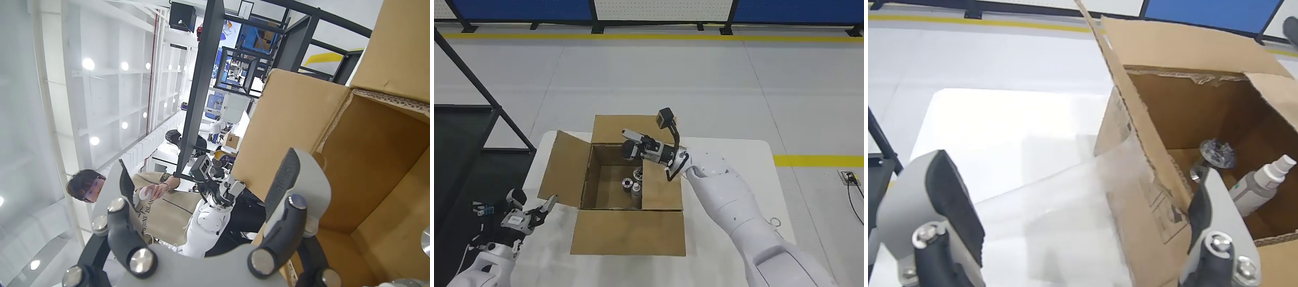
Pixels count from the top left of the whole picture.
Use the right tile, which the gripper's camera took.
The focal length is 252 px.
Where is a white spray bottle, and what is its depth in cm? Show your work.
Position in the image: (1261, 181)
Edges: (1255, 170), (1273, 196)
Apparent size = sqrt((1273 - 1255)^2 + (196 - 170)^2) = 32 px
Actual size: about 3.6 cm
Depth = focal length * actual size / apparent size = 252 * 3.6 / 32 = 28.4 cm
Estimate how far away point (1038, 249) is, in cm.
31.0
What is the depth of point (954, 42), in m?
1.789
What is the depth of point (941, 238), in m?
0.076
